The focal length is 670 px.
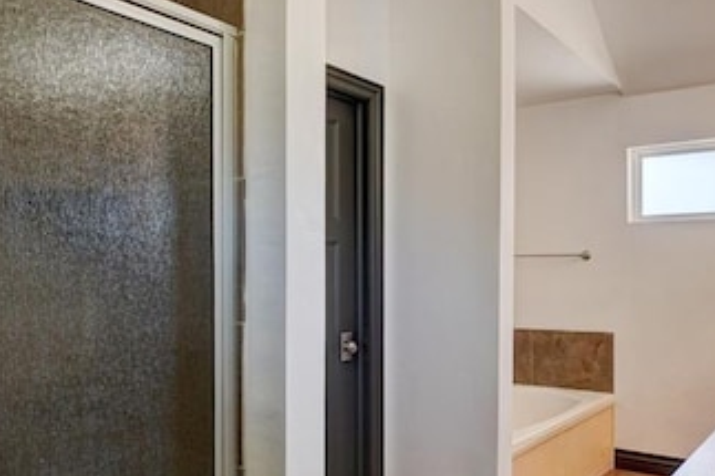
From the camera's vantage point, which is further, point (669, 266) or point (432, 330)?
point (669, 266)

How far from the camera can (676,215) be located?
3.48 m

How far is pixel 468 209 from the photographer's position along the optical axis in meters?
2.62

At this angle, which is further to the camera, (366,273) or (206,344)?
(366,273)

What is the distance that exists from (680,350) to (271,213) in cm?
265

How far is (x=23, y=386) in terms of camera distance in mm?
1530

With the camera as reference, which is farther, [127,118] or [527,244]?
[527,244]

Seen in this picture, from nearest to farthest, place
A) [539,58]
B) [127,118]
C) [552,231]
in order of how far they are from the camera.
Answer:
[127,118] → [539,58] → [552,231]

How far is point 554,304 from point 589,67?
56.0 inches

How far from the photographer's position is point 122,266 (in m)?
1.68

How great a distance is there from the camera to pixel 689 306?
11.2 feet

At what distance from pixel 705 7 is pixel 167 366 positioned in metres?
2.85

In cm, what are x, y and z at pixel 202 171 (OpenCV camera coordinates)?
(-37, -16, 183)

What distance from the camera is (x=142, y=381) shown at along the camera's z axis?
1697 mm

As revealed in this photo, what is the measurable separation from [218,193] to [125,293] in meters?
0.34

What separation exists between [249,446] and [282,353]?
0.90 ft

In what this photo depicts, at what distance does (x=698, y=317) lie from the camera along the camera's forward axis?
3.37 meters

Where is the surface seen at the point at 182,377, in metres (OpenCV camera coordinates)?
(-0.41, 0.35, 1.76)

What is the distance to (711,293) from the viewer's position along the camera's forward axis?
10.9 feet

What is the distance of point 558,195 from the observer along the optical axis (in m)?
3.98

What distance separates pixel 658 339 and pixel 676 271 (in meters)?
0.40

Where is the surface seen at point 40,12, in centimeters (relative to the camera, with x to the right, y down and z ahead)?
(-63, -46, 160)

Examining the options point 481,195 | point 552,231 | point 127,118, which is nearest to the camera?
point 127,118
